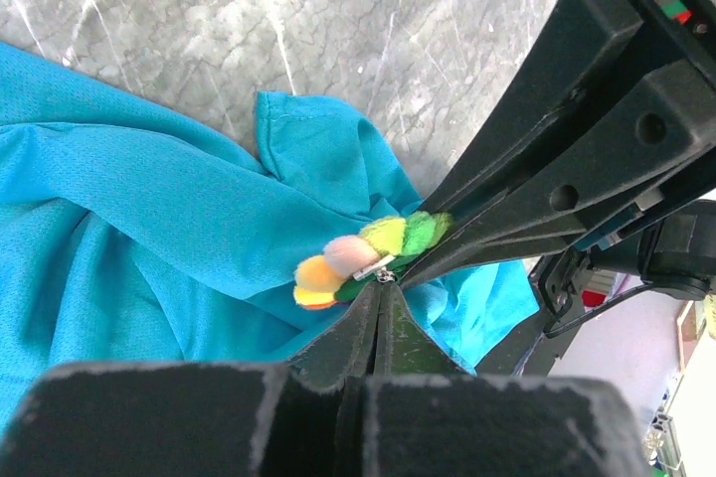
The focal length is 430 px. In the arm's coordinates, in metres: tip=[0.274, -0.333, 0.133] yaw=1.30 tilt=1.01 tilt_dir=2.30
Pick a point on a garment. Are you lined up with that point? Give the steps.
Garment: at (152, 229)
Going straight down, the gripper lands at: (295, 267)
Offset right in the image ≈ -0.058 m
Offset up in the image ≈ 0.019 m
Image right, in the arm's axes = (cos(yaw), sin(yaw)) = (cos(1.30), sin(1.30)) = (0.267, 0.964)
Image up, in the arm's axes = (-sin(yaw), cos(yaw)) = (-0.964, 0.267)
Move = offset right × image right + offset up × image up = -0.058 × (0.267, 0.964) + 0.019 × (-0.964, 0.267) = (-0.034, -0.051) m
Target = tip + move = (0.274, -0.333) + (-0.034, -0.051) = (0.240, -0.384) m
Length of the move = √((-0.034)² + (-0.051)²) = 0.061 m
Lined up (within 0.02 m)? 0.061 ≥ 0.02, so no
